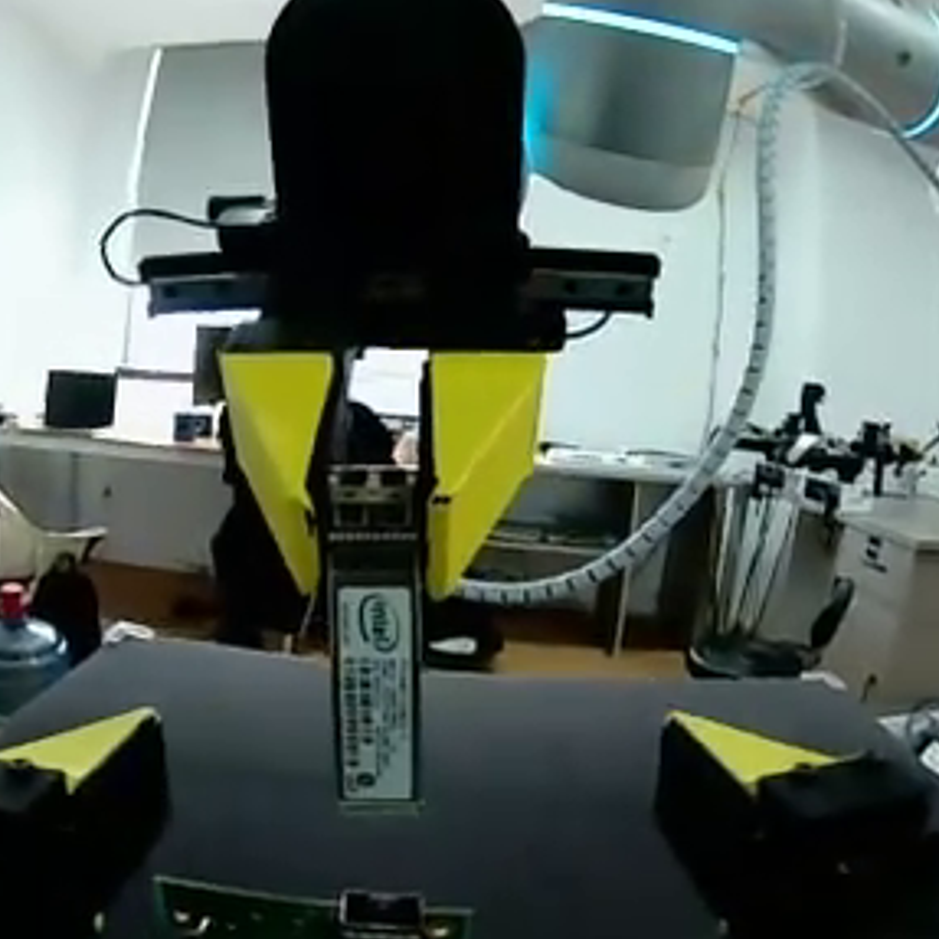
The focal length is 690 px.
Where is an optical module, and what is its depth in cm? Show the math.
Position in the image: (377, 669)
Endpoints: (328, 636), (420, 636)
Size in the image = 420 − 328 = 92 px
Physical size ≈ 1.4 cm
Distance from the camera = focal length × physical size / size in the image = 690 × 1.4 / 92 = 10.5 cm
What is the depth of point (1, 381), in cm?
249.7
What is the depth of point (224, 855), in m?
0.31
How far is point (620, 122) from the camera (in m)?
0.27
